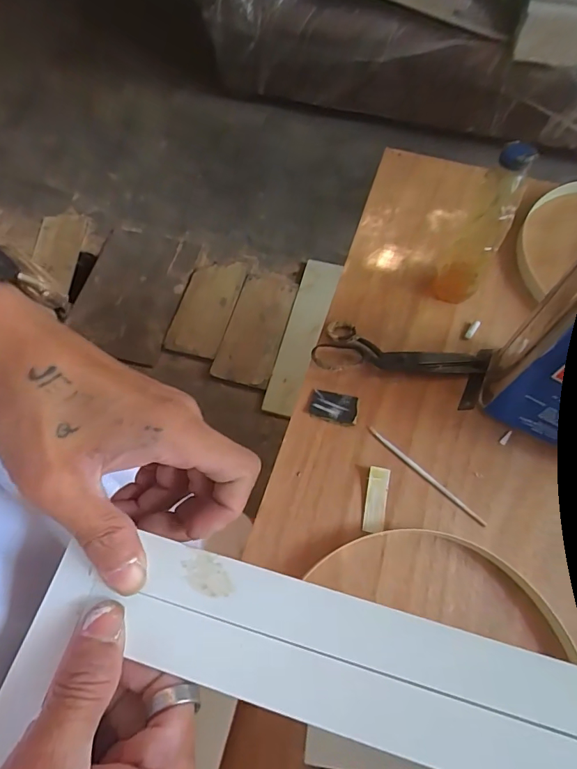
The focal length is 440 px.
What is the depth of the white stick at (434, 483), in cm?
50.7
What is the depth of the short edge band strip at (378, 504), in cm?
49.4
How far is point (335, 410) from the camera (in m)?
0.540
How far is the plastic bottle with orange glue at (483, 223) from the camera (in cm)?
52.4
